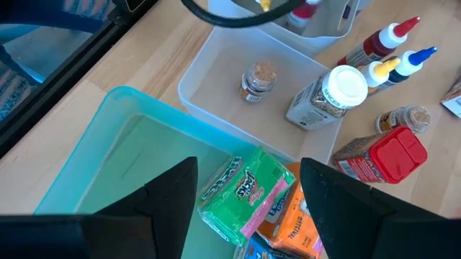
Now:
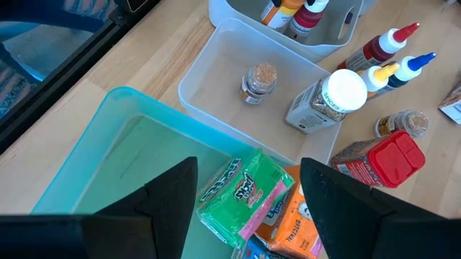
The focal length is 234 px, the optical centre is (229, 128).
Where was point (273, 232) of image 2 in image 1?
[275, 230]
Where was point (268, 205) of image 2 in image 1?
[269, 202]
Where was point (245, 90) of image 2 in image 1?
[246, 88]
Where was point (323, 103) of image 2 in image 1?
[324, 100]
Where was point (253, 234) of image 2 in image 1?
[255, 232]
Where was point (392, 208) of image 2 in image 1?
on the gripper
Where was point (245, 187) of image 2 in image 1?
[247, 185]
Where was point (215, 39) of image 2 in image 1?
[214, 37]
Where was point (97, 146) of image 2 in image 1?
[98, 146]
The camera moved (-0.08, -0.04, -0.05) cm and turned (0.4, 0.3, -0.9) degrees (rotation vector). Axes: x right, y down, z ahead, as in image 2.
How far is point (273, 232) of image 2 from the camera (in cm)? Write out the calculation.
Same point in image 1: (275, 230)
Lens distortion: small
Without the rotation = (275, 230) rotated by (-0.4, -0.3, 0.9) degrees = (272, 233)
Shift in x = 272 − 273 = -1 px, too small to triangulate
Estimated depth ≈ 18.4 cm
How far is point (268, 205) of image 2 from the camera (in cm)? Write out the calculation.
Same point in image 1: (269, 202)
Lens distortion: small
Without the rotation = (269, 202) rotated by (-0.4, -0.3, 0.9) degrees = (267, 204)
Shift in x = 267 − 268 = -1 px, too small to triangulate
Estimated depth ≈ 18.2 cm
